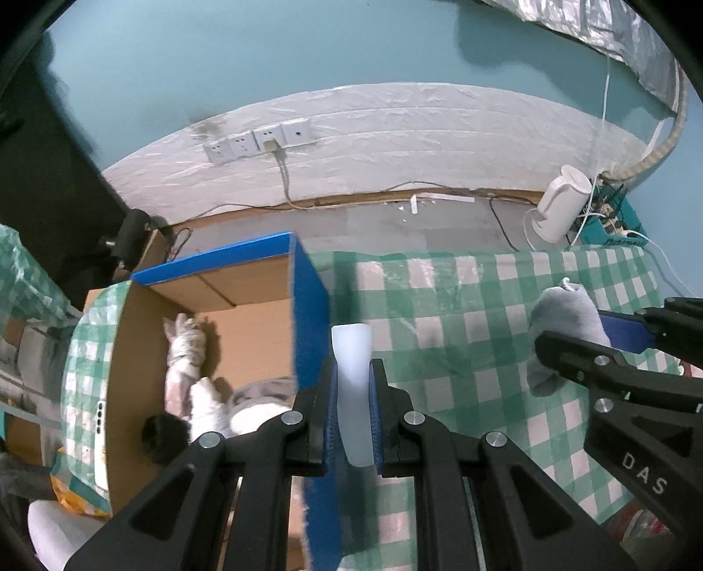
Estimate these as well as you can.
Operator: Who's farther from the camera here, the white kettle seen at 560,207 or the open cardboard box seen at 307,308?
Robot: The white kettle lies farther out.
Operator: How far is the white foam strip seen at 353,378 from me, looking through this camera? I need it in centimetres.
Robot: I'd say 11.4 centimetres.
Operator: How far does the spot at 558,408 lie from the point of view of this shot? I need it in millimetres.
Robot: Looks like 230 millimetres.
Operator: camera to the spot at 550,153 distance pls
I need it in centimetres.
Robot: About 60.5 centimetres from the camera.
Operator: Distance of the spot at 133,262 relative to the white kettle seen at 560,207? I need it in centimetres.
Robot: Best guess: 144.0 centimetres.
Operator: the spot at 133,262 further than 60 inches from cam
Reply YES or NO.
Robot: NO
